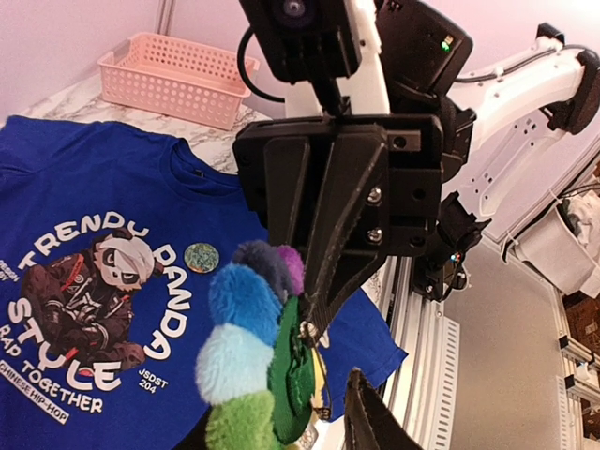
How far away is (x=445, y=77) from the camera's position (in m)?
0.18

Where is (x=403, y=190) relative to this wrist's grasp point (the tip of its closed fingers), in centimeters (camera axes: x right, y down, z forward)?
(4.9, -6.6, 4.9)

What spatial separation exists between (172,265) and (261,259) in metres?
0.32

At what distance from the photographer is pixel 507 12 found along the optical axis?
424 millimetres

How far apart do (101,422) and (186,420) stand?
84 millimetres

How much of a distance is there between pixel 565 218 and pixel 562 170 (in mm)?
137

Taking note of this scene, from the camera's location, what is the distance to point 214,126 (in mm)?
567

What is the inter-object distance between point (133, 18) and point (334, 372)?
791mm

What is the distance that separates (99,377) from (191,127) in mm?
442

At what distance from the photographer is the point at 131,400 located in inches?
9.70

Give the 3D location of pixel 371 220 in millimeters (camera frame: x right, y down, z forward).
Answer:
(31, 0, 131)

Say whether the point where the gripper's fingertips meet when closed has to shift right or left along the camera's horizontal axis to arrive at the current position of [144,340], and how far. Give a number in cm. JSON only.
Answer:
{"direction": "left", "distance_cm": 15.8}

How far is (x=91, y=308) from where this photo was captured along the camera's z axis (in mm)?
288

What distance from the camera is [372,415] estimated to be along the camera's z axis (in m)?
0.07

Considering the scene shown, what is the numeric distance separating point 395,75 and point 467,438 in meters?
0.48

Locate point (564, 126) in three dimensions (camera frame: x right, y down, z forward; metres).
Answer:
(0.336, -0.118, 0.292)

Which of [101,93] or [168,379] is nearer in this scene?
[168,379]

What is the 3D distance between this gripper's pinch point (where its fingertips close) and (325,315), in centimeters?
2.5

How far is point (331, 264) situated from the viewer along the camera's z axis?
10.1 centimetres

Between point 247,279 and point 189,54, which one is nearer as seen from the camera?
point 247,279

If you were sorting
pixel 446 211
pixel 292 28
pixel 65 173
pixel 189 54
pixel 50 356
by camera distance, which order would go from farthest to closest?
pixel 189 54 → pixel 446 211 → pixel 65 173 → pixel 50 356 → pixel 292 28

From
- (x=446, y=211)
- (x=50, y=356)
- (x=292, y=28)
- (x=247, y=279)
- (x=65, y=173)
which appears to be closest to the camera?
(x=247, y=279)

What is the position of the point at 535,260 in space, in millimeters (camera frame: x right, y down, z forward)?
(647, 109, 697)

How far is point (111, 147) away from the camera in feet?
1.43

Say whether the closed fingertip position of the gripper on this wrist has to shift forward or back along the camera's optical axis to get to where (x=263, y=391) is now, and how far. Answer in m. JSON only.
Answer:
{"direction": "back", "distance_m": 0.035}

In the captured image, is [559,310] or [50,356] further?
[559,310]

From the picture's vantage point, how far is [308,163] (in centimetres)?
12.6
